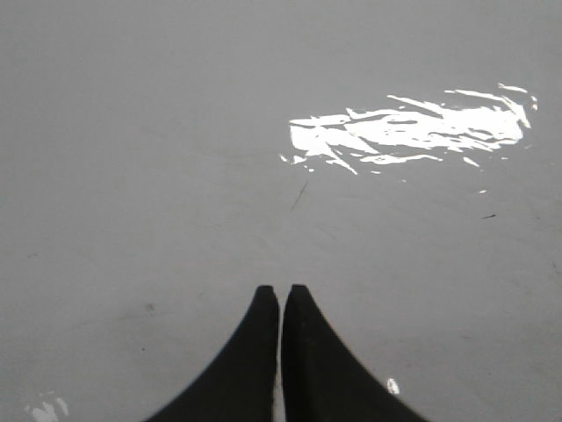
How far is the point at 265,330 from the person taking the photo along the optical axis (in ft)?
0.289

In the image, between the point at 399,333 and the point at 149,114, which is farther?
the point at 149,114

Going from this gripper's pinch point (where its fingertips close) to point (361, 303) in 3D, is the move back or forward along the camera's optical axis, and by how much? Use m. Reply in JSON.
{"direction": "forward", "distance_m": 0.068}

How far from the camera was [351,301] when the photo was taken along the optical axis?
184 mm

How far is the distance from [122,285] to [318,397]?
0.467ft

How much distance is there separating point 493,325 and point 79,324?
171 millimetres

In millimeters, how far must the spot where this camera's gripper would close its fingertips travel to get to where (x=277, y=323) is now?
24

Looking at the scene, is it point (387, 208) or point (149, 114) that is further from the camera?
point (149, 114)

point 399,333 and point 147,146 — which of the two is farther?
point 147,146

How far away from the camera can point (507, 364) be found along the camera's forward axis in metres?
0.174

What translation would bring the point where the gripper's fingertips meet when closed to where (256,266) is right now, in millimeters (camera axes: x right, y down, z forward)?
(-11, -1, 74)

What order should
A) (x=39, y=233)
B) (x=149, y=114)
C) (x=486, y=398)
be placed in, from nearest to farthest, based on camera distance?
1. (x=486, y=398)
2. (x=39, y=233)
3. (x=149, y=114)

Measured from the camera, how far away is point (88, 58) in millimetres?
234

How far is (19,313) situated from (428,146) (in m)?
0.199

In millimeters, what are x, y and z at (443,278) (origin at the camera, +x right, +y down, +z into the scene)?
(70, 36, 187)

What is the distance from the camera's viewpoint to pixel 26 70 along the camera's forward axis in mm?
229

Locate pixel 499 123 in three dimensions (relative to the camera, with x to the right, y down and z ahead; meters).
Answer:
(0.107, -0.034, 0.214)

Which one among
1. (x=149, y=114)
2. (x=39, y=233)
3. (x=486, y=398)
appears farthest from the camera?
(x=149, y=114)

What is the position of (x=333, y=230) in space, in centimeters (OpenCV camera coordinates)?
(2.3, 1.7, 19.6)

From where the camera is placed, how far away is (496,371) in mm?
174

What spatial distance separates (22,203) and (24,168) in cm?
1.8

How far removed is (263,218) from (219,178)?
30 millimetres

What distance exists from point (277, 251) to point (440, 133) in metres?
0.100

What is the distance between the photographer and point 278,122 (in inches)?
8.67

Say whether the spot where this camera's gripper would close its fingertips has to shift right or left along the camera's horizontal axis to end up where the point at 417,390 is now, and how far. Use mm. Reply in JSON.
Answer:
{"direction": "right", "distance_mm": 54}

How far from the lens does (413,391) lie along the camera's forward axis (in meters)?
0.172

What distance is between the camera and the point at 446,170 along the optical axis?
0.674 ft
